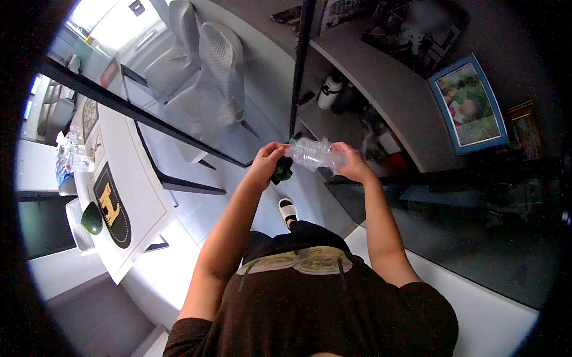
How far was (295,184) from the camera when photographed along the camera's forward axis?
4.403ft

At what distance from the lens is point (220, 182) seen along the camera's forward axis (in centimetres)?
137.6

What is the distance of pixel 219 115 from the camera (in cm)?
91.7

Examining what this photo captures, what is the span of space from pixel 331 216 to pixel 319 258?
1170 millimetres

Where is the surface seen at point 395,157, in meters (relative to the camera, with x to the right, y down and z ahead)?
(0.455, -0.105, 0.738)

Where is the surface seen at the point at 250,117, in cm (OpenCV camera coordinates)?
(-33.7, -47.4, 129.2)

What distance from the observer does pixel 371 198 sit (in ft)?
1.34

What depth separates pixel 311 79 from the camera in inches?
22.63

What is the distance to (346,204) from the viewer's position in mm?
1348

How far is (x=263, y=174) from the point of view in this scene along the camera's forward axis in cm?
37.7

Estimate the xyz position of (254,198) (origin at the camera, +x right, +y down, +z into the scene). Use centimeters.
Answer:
(-8.3, 3.8, 36.9)

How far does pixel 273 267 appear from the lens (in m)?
0.23

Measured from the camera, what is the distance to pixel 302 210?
4.411 ft
